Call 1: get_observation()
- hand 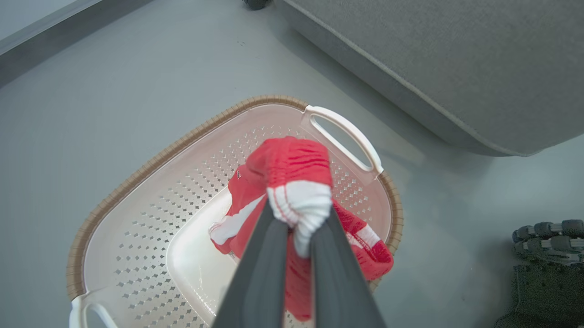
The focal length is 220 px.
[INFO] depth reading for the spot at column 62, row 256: 32 cm.
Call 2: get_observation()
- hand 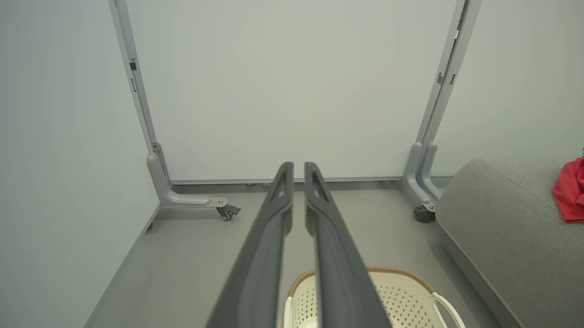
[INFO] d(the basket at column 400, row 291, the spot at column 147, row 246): 71 cm.
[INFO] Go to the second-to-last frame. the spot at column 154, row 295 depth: 24 cm.
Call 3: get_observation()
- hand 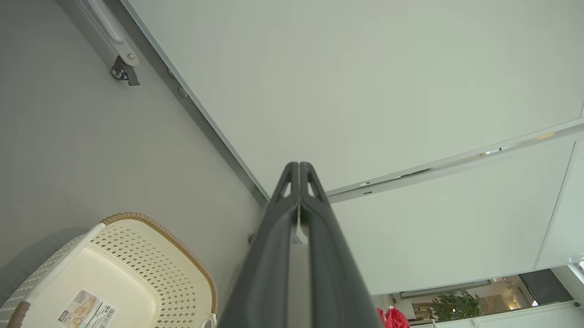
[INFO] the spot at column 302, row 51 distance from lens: 61 cm.
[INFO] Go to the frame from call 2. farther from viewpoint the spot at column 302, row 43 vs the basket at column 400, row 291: The spot at column 302, row 43.
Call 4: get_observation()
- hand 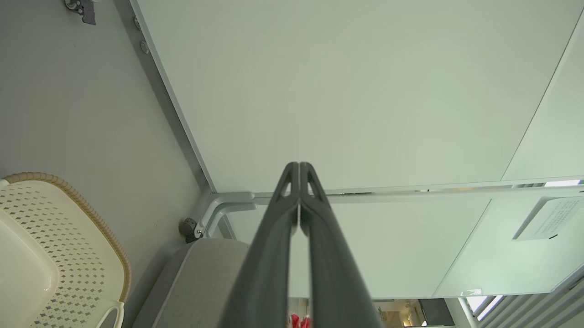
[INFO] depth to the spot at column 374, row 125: 72 cm.
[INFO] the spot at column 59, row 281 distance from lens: 39 cm.
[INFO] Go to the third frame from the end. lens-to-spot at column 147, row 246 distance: 67 cm.
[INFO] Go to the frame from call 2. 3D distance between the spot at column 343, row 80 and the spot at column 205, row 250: 68 cm.
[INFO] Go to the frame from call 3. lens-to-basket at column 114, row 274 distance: 42 cm.
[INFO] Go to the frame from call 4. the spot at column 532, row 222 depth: 93 cm.
